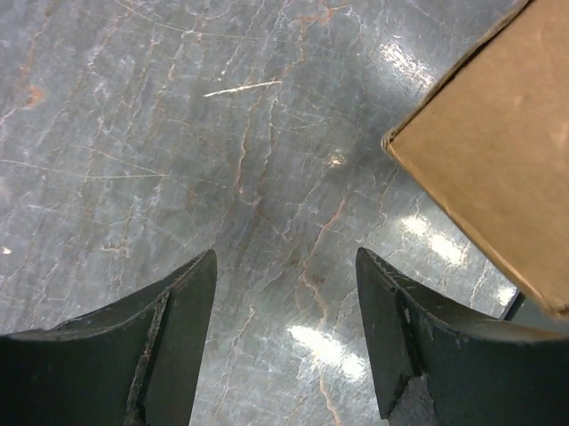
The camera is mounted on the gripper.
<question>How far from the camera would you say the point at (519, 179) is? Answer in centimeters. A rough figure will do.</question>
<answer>9cm</answer>
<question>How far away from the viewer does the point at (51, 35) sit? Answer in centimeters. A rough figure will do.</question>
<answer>28cm</answer>
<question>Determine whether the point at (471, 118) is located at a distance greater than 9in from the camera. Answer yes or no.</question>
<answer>no</answer>
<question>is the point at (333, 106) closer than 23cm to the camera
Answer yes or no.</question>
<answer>no</answer>
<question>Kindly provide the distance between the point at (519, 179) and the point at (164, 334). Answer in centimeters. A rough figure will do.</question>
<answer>10cm</answer>
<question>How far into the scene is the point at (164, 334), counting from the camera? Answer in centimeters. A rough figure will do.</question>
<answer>9cm</answer>
